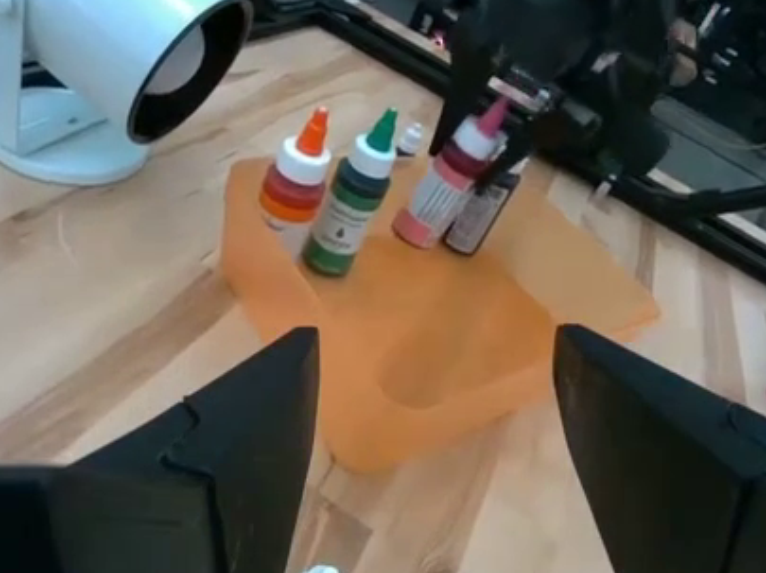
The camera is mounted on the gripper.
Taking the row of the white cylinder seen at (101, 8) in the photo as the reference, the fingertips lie below it.
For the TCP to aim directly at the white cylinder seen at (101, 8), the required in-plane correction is 159 mm to the left and 66 mm up.
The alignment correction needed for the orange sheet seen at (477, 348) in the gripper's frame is 52 mm to the right and 153 mm down.
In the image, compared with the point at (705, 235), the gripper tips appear lower.
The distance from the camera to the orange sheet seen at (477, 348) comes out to 424 mm.
